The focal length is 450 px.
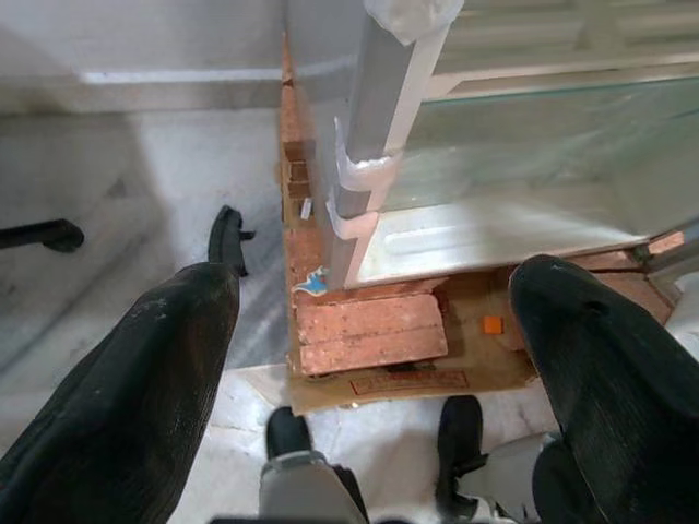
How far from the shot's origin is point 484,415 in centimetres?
71.3

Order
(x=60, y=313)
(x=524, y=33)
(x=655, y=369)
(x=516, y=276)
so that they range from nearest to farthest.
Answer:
(x=655, y=369) < (x=516, y=276) < (x=524, y=33) < (x=60, y=313)

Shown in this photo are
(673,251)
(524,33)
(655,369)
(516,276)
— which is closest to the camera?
(655,369)

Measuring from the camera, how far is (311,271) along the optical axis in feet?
1.798

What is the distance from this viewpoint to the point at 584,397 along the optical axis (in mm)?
74

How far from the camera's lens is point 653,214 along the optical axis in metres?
0.537

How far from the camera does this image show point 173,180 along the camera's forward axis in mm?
793

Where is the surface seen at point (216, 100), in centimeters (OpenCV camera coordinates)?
(-24.7, -29.3, 81.3)

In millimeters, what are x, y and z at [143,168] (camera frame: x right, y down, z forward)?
(-375, -167, 800)

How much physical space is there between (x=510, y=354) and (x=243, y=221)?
0.499m

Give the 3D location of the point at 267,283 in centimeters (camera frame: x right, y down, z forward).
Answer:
(-14.2, 3.7, 74.7)

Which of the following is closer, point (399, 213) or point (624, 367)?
point (624, 367)

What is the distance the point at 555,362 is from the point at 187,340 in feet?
0.217

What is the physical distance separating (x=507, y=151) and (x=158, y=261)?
57.7 cm

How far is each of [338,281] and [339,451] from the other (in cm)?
33.1

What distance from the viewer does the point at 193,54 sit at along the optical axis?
716mm

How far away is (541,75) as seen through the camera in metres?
0.311

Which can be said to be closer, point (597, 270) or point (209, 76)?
point (597, 270)

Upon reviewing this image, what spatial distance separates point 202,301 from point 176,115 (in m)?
0.853

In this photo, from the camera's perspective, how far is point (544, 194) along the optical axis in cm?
56.0

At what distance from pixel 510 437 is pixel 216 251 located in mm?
566

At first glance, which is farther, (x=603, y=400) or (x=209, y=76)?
(x=209, y=76)

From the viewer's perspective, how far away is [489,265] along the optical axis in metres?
0.538
